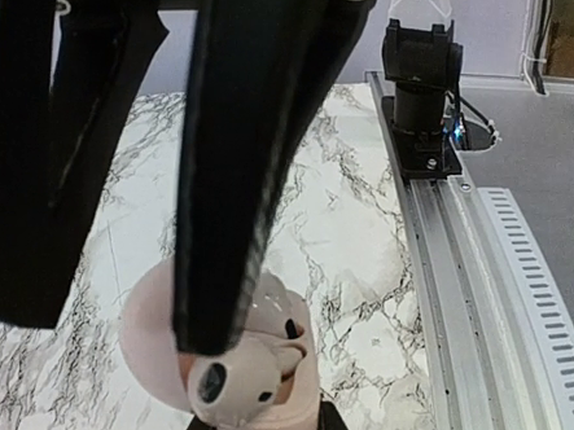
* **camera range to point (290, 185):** 450mm.
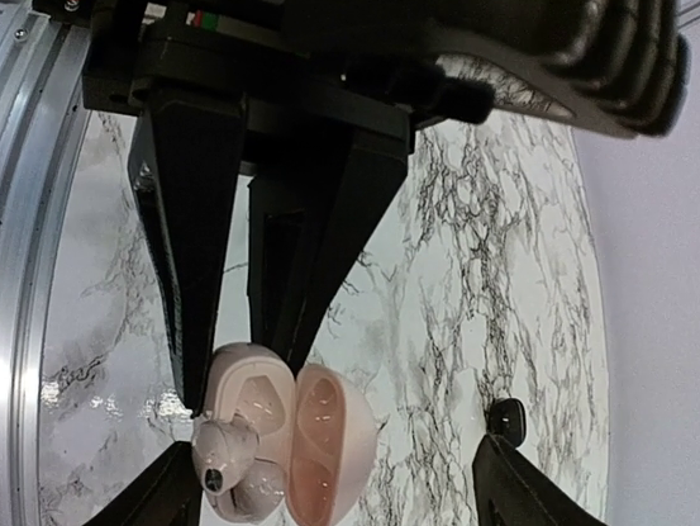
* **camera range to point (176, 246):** 90mm.
